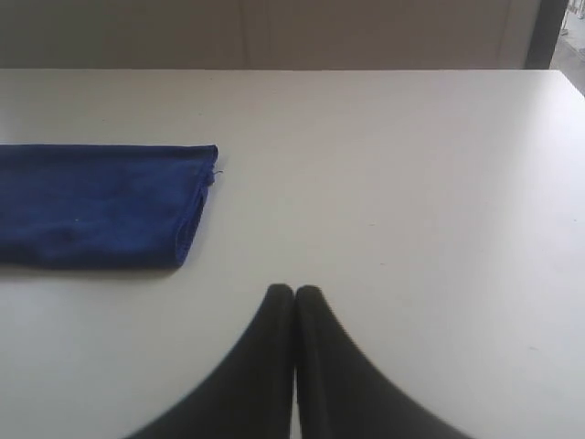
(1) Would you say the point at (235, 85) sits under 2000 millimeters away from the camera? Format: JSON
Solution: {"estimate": true}
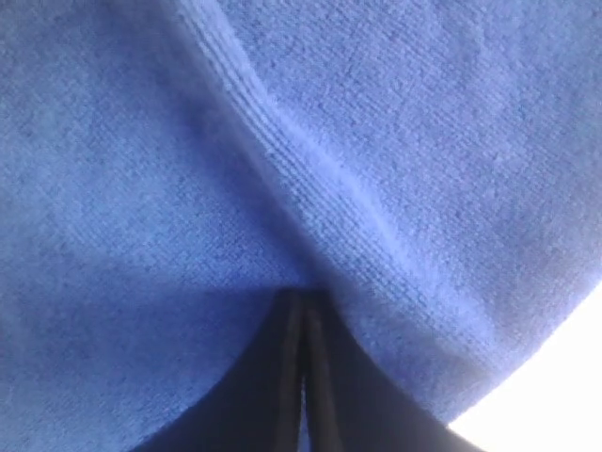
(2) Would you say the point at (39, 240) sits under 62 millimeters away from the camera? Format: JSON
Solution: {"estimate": false}
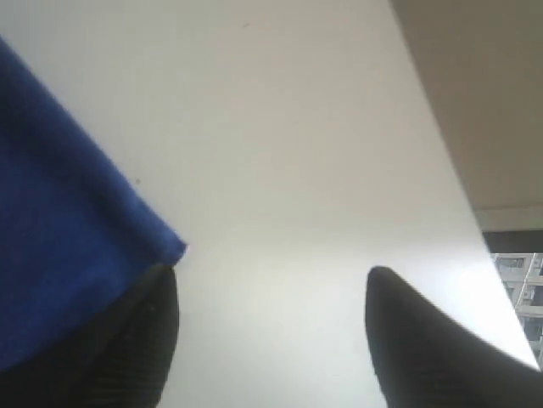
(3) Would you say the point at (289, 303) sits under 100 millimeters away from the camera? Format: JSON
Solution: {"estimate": false}
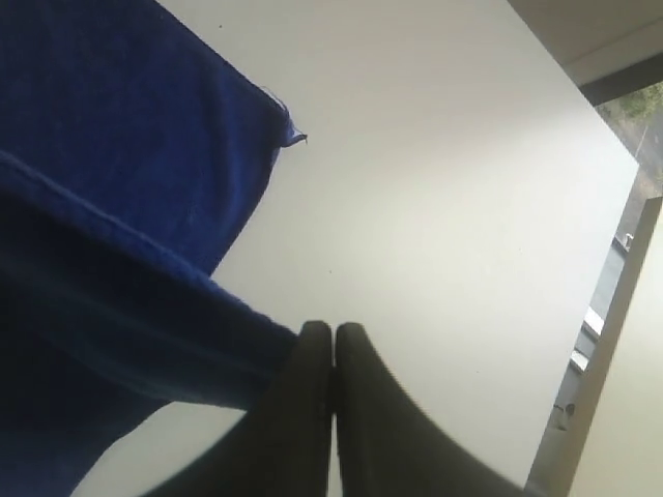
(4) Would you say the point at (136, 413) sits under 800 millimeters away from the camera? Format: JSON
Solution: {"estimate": true}
